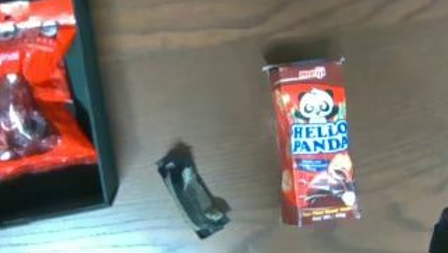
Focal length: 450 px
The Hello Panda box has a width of 0.063 metres.
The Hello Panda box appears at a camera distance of 0.397 metres.
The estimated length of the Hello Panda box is 0.140 metres.
